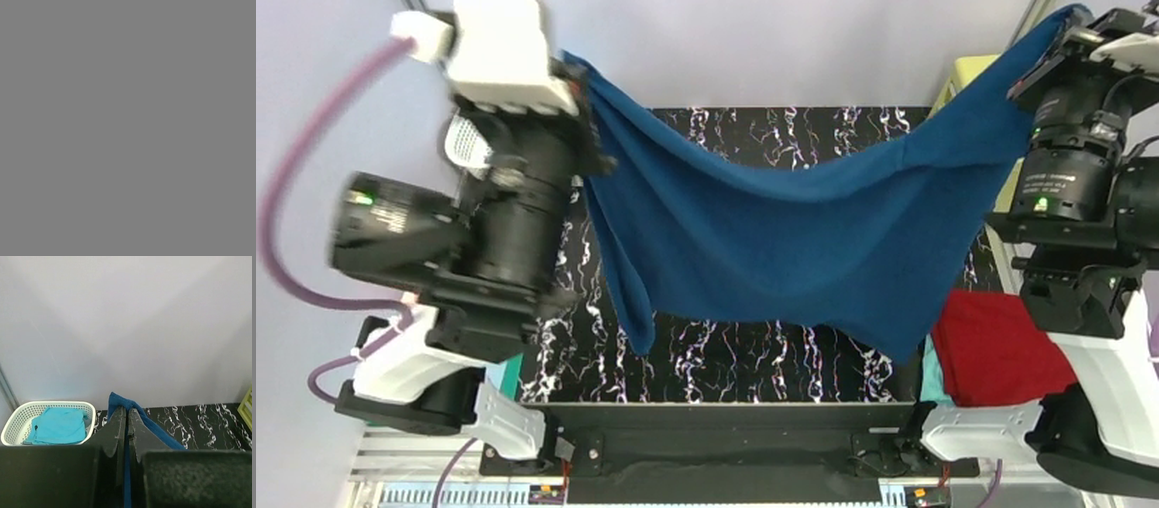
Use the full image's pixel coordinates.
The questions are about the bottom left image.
Prompt: How much more remote from the camera is the turquoise t-shirt at <58, 425> than point <167, 289>? In cm, please. No need to be exact.
Response: 19

Prompt: How much more remote from the camera is the white basket at <12, 426> than point <117, 323>? In cm, please. No need to be exact.
Response: 13

Prompt: which of point <243, 287> and point <118, 425> does the camera see from farther away
Response: point <243, 287>

Prompt: What is the distance between the camera and point <240, 382>? In cm, please. No need to be exact.
Response: 96

